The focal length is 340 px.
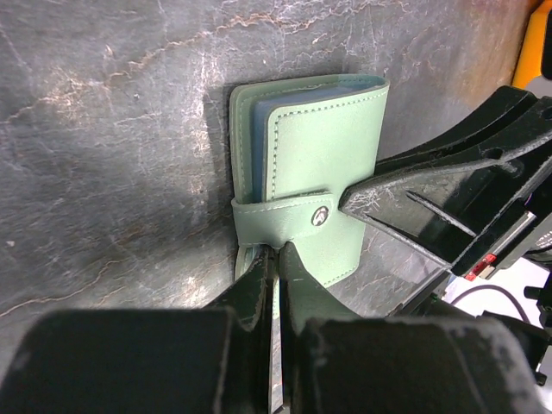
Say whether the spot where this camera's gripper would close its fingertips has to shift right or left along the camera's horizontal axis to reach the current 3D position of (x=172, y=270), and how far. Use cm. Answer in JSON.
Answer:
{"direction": "left", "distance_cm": 3.9}

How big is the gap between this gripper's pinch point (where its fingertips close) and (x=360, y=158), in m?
0.059

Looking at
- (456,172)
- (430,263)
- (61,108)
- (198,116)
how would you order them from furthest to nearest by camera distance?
(430,263) → (456,172) → (198,116) → (61,108)

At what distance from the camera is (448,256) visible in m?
0.189

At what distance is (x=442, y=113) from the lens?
0.905 ft

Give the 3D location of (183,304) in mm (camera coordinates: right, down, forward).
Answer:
(-40, 39, 138)

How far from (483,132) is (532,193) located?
4.3cm

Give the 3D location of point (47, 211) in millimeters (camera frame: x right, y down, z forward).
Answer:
(-62, 1, 89)

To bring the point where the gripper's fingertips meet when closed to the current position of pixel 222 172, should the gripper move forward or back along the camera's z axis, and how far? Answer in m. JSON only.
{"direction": "back", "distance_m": 0.021}

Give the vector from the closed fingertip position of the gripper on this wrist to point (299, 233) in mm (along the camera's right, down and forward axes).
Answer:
(10, -8, 2)

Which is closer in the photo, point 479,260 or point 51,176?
point 51,176

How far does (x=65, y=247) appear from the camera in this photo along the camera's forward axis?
0.096 meters

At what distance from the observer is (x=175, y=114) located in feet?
0.346

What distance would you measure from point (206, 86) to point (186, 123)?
0.045 feet

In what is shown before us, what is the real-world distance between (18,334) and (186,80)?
0.088 meters

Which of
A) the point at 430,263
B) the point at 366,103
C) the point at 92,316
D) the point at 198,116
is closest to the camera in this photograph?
the point at 92,316

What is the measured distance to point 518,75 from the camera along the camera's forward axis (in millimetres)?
390

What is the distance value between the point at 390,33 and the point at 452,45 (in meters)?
0.094

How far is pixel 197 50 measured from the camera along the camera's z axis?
103 millimetres

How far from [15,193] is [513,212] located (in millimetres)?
207

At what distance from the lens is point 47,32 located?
0.075 m

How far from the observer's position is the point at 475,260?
18.1 centimetres

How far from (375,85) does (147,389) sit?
15.3 cm

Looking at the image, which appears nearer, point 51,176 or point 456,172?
point 51,176

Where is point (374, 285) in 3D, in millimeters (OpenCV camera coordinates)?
(86, 71, 309)

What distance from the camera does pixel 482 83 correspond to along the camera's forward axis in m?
0.324

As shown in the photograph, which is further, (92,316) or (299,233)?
(299,233)
